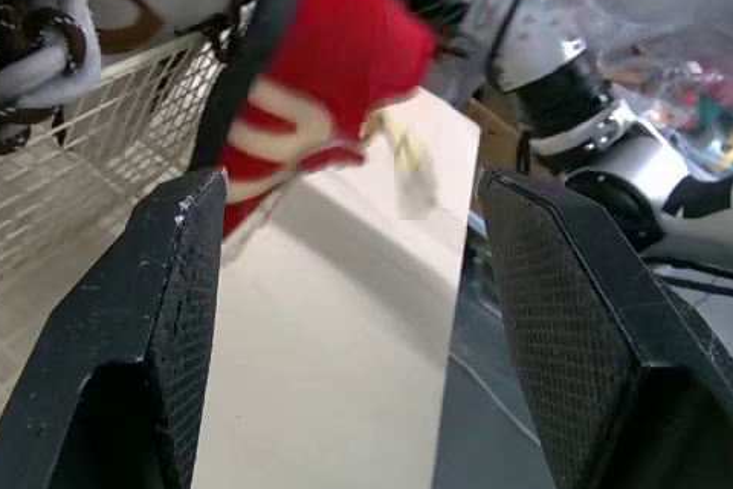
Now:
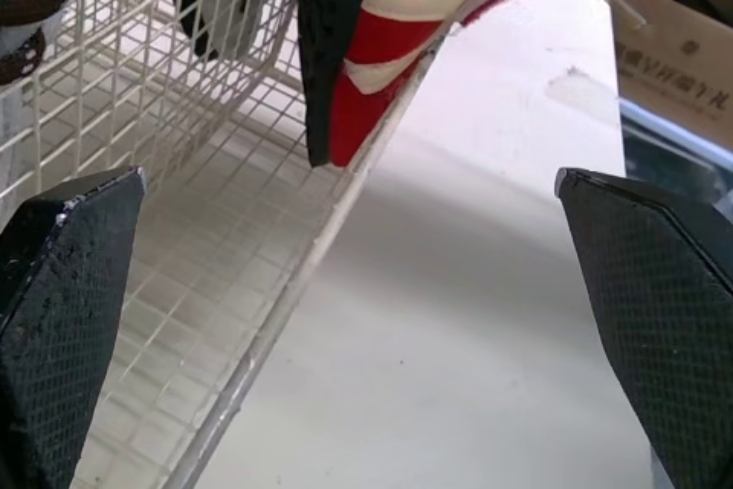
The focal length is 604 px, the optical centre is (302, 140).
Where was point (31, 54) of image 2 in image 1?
[21, 140]
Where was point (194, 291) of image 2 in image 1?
hidden
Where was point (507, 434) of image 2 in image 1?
[312, 487]
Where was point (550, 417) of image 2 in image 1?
[350, 479]
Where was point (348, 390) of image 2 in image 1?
hidden
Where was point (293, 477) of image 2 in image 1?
out of view
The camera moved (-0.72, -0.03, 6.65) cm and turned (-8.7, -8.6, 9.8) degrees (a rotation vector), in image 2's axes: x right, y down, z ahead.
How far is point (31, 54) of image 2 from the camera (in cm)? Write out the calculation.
Match in image 1: (21, 140)
Lens distortion: small
With the camera's turn undone = (21, 140) rotated by (8.7, 8.6, -9.8) degrees = (120, 89)
Parallax in x = 120 − 31 = 89 px
Pixels from centre = 120 − 302 = -182 px
Depth = (focal length × move right − pixels from centre × move ahead) ÷ parallax = (604 × (-0.72) − (-182) × 6.65) ÷ 89 = (-434.88 − (-1210.3)) ÷ 89 = 775.42 ÷ 89 = 8.7 cm
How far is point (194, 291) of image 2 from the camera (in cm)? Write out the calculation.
Match in image 1: hidden, so can't triangulate
Estimated depth ≈ 23.4 cm
